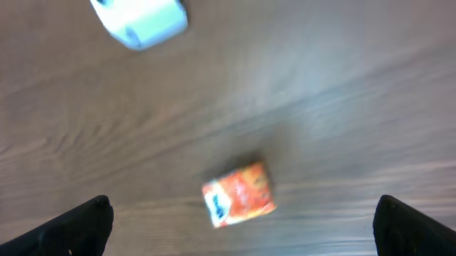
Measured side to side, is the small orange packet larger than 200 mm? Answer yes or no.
no
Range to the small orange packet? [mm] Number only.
262
